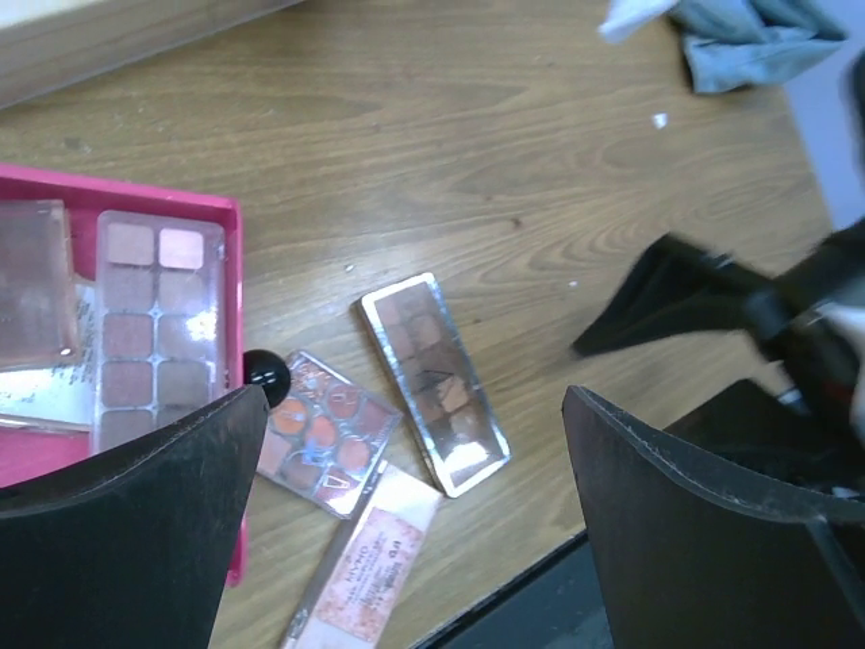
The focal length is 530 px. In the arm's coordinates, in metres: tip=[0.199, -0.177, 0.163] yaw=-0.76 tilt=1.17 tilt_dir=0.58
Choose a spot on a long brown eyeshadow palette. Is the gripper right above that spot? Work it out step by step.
Long brown eyeshadow palette: at (461, 438)
Going straight down, the gripper lands at: (291, 427)
Offset right in the picture ≈ 0.102 m
Offset up in the picture ≈ -0.004 m
Picture right, in the arm's axes = (cos(yaw), sin(yaw)) = (cos(-0.76), sin(-0.76)) = (0.725, -0.689)
Picture up, in the arm's axes = (-sin(yaw), cos(yaw)) = (0.689, 0.725)
Move = offset right · picture right + offset up · picture up = 0.102 · (0.725, -0.689) + (-0.004) · (0.689, 0.725) = (0.071, -0.073) m
Target = tip + move = (0.199, -0.177) + (0.071, -0.073) = (0.270, -0.250) m
Distance to move = √(0.071² + (-0.073)²) = 0.102 m
Lined up (within 0.02 m)? 0.102 ≥ 0.02, so no
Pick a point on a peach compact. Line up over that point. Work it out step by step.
Peach compact: at (329, 431)
Going straight down, the gripper lands at: (291, 427)
Offset right in the picture ≈ 0.020 m
Offset up in the picture ≈ -0.003 m
Picture right, in the arm's axes = (cos(yaw), sin(yaw)) = (cos(-0.76), sin(-0.76)) = (0.725, -0.689)
Picture up, in the arm's axes = (-sin(yaw), cos(yaw)) = (0.689, 0.725)
Move = offset right · picture right + offset up · picture up = 0.020 · (0.725, -0.689) + (-0.003) · (0.689, 0.725) = (0.012, -0.016) m
Target = tip + move = (0.199, -0.177) + (0.012, -0.016) = (0.211, -0.193) m
Distance to move = √(0.012² + (-0.016)²) = 0.02000 m
Lined up already (within 0.02 m)? 0.02000 ≥ 0.02, so no
